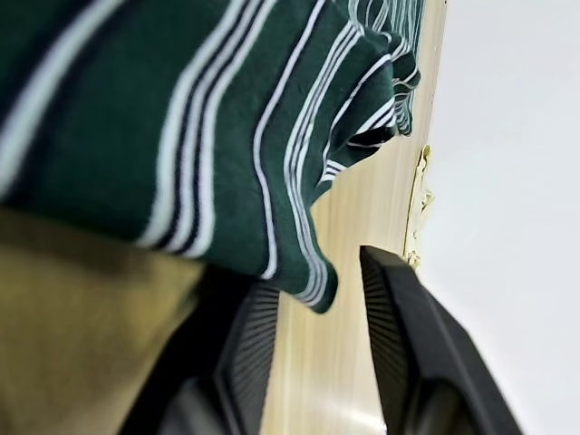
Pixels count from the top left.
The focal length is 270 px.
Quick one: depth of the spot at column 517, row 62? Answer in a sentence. The range from the camera to the spot at column 517, row 62 is 51.2 centimeters.
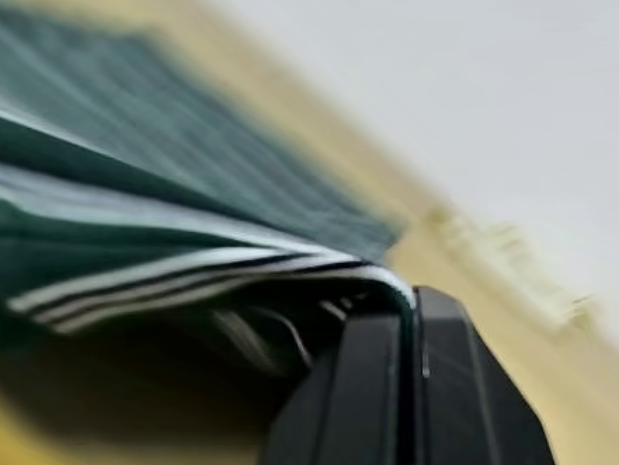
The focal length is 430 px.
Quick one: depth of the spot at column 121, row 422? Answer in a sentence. The range from the camera to the spot at column 121, row 422 is 13.5 centimeters.
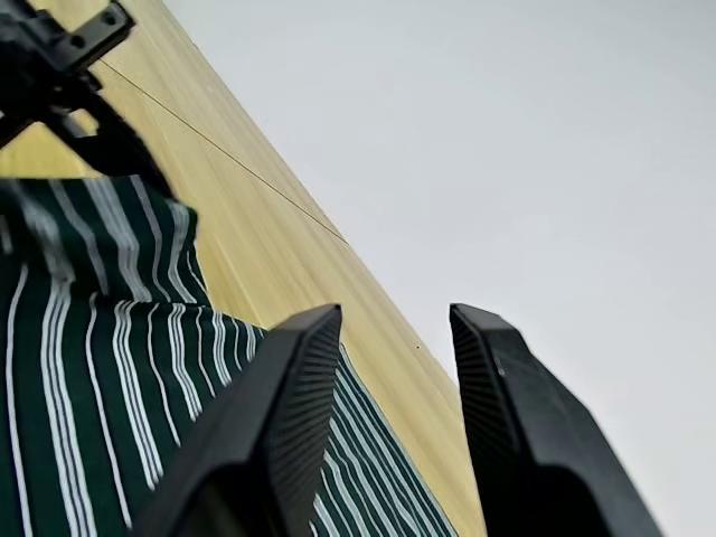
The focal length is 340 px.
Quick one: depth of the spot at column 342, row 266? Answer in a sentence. The range from the camera to the spot at column 342, row 266 is 70.6 centimeters.
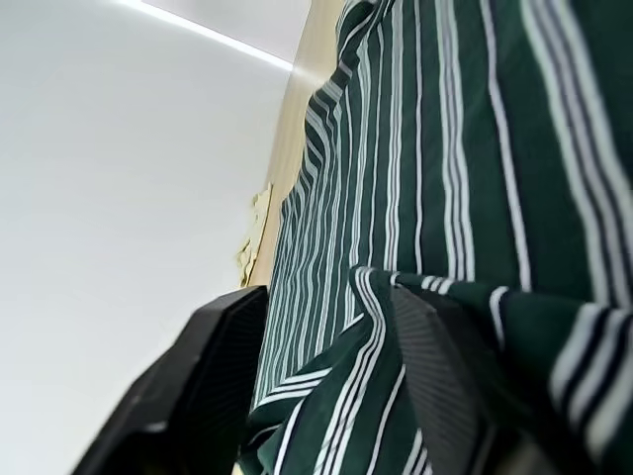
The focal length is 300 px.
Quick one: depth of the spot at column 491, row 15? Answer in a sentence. The range from the camera to the spot at column 491, row 15 is 11.1 centimeters.
